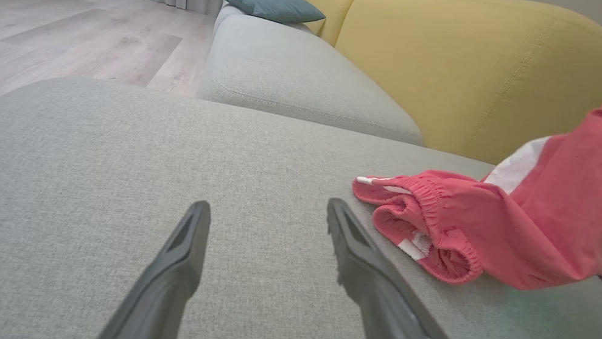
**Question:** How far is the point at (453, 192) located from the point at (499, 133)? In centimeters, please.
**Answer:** 58.9 cm

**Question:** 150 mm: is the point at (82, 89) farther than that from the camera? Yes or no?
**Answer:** yes

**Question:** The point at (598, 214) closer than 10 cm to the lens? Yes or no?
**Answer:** no

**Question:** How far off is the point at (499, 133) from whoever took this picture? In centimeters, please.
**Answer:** 72.3 cm

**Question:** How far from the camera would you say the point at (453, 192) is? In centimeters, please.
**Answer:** 24.5 cm

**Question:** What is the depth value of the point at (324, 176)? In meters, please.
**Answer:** 0.336 m

